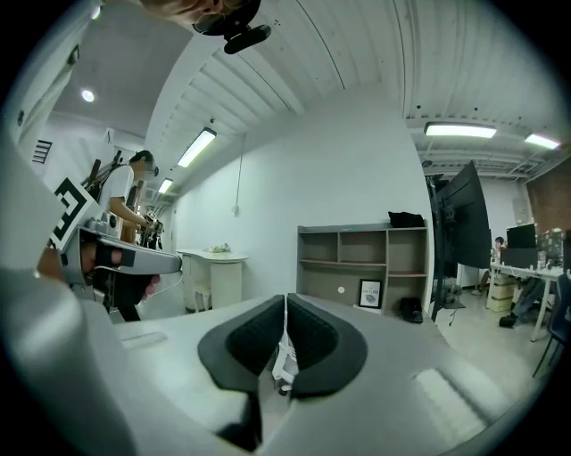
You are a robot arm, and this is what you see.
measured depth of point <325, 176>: 107.9 centimetres
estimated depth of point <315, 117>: 118.6 centimetres
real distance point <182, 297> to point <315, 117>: 302.8 centimetres
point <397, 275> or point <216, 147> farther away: point <216, 147>
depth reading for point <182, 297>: 168.0 centimetres
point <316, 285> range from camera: 102.6 centimetres
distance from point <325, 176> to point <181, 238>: 362.1 centimetres
